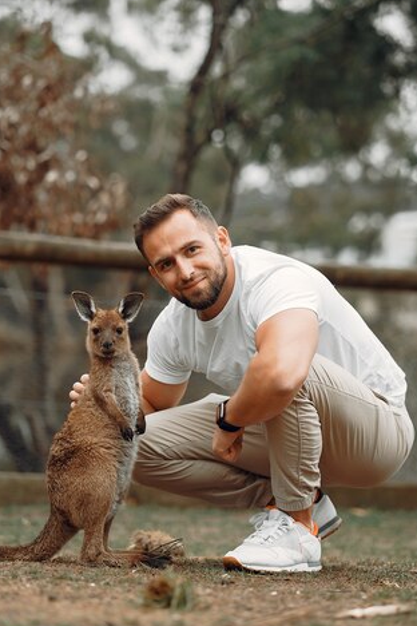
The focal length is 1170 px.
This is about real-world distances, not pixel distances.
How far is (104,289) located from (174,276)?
14.3 m

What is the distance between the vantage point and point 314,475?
11.3ft

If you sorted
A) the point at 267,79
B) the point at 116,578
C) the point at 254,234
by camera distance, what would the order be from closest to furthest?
the point at 116,578
the point at 267,79
the point at 254,234

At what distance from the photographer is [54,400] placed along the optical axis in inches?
236

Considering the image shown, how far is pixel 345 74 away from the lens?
8.69 m

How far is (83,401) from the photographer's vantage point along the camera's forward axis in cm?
349

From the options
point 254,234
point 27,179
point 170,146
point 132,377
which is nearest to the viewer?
point 132,377

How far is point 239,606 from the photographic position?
102 inches

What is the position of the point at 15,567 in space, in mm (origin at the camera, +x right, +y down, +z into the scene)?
(-527, 694, 3211)

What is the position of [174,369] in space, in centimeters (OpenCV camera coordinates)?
(-11, 19, 388)

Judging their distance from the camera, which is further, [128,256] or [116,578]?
[128,256]

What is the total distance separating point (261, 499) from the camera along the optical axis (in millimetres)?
3885

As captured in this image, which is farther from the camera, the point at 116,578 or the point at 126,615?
the point at 116,578

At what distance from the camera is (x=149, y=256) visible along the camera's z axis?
3446 millimetres

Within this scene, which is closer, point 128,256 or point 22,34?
point 128,256

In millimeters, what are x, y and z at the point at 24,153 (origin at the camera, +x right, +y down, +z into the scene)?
(-1127, -980, 7172)

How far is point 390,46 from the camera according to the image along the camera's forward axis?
8.39m

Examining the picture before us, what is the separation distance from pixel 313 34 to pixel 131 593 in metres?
6.08

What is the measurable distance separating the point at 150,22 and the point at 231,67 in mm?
10088

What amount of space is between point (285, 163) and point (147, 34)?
7733 millimetres

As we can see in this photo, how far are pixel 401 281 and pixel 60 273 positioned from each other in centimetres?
1218

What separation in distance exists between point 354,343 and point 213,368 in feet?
1.50

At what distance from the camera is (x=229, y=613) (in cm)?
251
